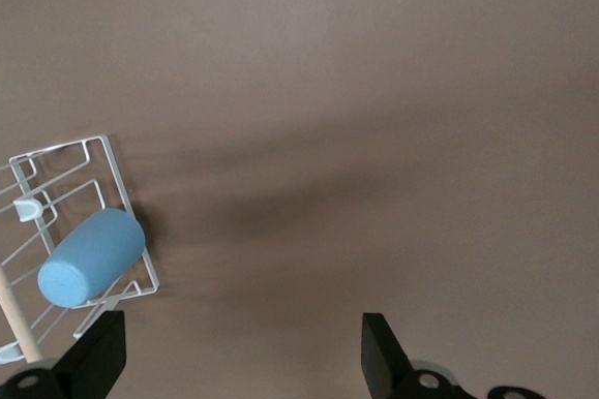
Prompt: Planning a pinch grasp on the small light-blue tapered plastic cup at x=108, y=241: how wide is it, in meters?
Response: Best guess: 0.073 m.

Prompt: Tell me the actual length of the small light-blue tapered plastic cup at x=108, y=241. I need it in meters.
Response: It's 0.137 m long.

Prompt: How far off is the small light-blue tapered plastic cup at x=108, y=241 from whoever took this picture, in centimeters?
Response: Close to 45.3 cm.

